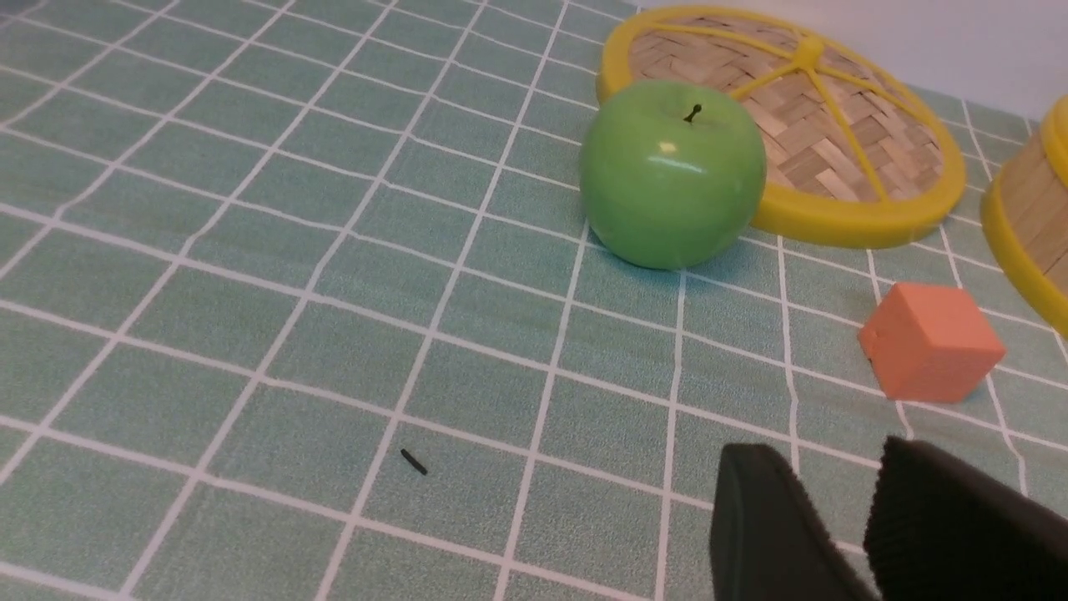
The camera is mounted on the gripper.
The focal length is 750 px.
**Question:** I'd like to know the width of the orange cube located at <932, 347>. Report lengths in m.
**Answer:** approximately 0.048 metres

